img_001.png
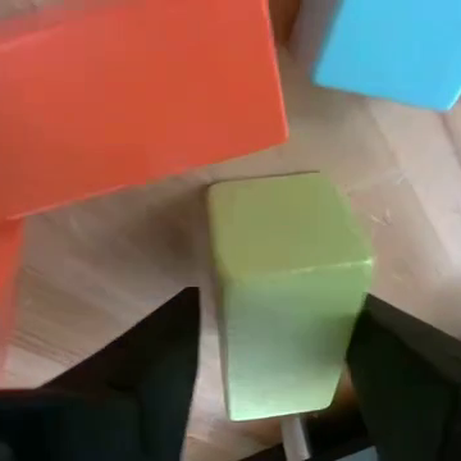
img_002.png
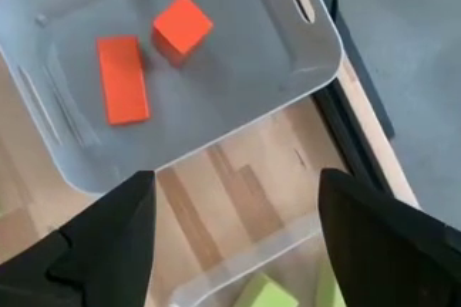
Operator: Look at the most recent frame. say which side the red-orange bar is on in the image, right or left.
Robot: Left
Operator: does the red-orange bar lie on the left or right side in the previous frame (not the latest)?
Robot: Left
